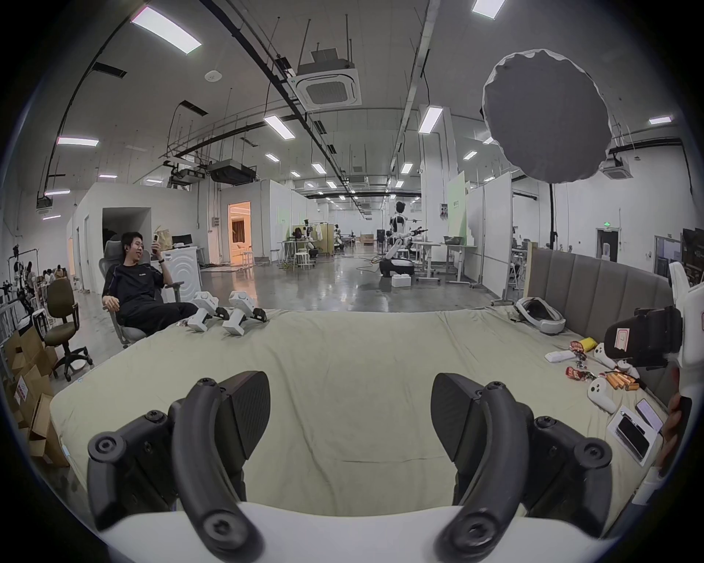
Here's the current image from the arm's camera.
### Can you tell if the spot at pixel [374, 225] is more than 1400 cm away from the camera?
No.

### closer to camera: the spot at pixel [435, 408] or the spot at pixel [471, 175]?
The spot at pixel [435, 408].

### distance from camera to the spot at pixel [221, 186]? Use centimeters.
About 631 cm.

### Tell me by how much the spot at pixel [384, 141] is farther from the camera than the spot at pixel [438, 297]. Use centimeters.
About 329 cm.

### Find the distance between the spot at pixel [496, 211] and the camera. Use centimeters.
About 249 cm.

